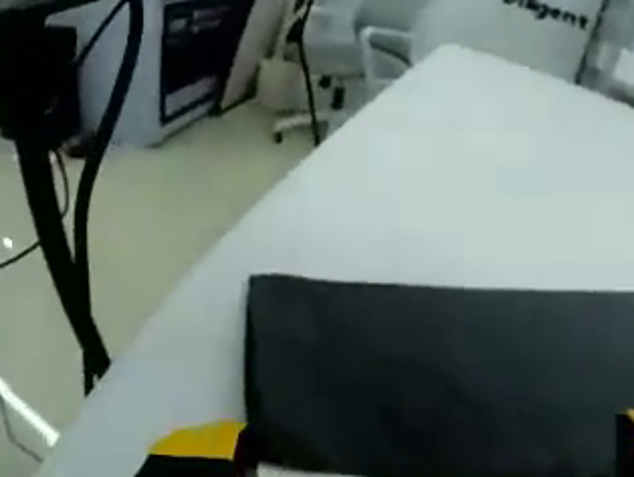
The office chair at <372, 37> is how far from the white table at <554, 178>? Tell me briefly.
Approximately 1.734 m.
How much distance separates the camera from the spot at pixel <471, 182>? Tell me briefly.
0.303 m, roughly.
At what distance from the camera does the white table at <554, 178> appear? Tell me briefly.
It's roughly 0.333 m from the lens.
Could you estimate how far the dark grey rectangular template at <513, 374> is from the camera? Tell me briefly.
0.161 m or so.
